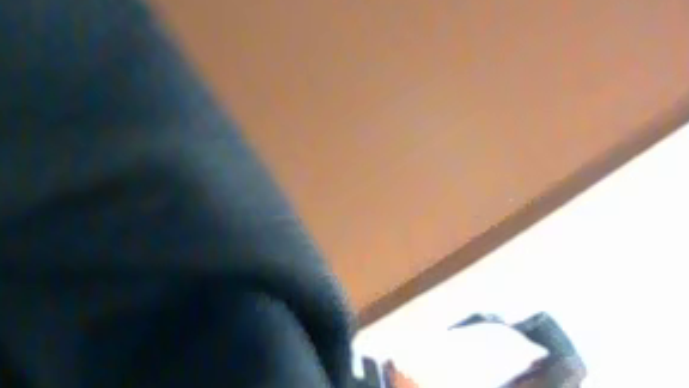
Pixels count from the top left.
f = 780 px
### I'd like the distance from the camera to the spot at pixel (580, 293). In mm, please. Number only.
3027

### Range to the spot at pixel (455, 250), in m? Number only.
1.078

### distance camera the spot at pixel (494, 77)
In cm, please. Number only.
102.0

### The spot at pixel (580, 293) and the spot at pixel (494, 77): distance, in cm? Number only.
216.7

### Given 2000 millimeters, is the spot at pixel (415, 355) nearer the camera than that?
no

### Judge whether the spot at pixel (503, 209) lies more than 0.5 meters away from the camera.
yes

